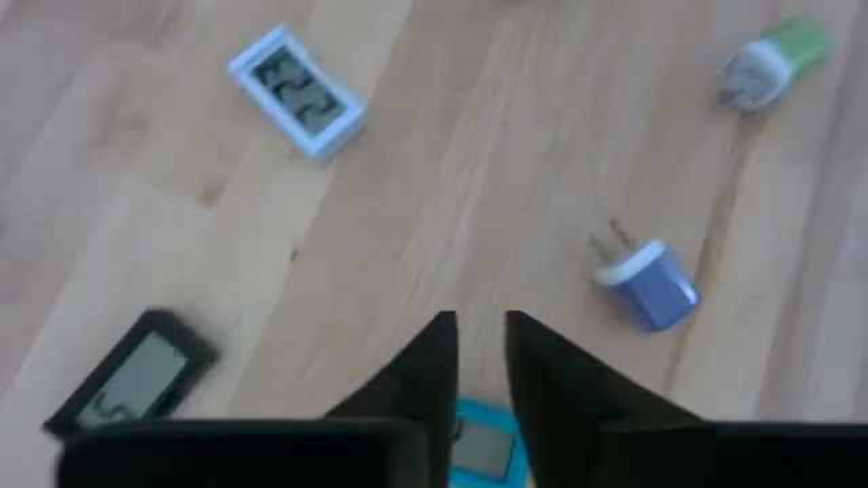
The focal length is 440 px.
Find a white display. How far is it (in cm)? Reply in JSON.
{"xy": [294, 110], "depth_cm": 20.8}
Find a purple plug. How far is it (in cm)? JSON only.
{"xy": [648, 277], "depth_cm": 19.0}
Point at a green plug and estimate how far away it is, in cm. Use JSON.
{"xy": [773, 61], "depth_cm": 21.0}
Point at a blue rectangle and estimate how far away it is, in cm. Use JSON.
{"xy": [483, 441], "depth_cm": 18.9}
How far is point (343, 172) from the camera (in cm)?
21.7
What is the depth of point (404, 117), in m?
0.224
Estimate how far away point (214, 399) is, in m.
0.195
